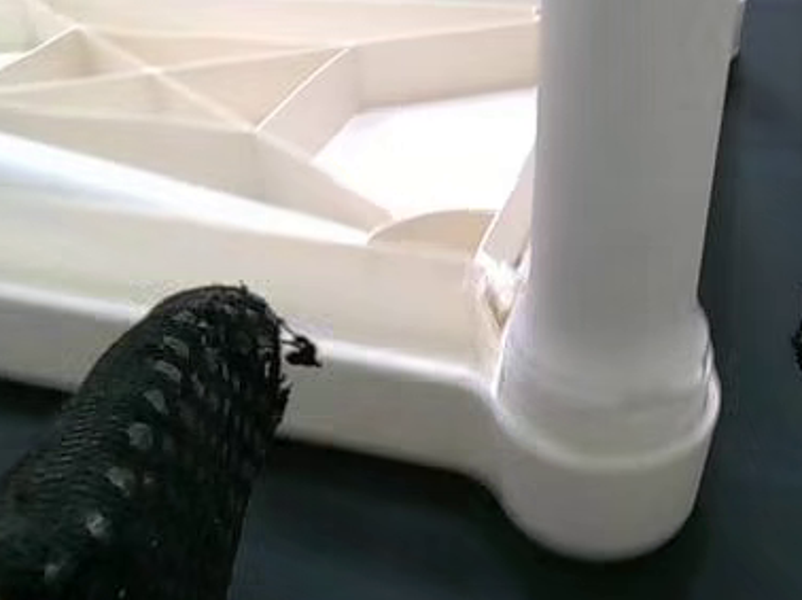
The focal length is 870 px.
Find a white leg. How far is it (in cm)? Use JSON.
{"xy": [607, 386], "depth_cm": 16.2}
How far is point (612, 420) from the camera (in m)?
0.164
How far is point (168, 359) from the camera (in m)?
0.077
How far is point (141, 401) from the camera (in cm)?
7.1
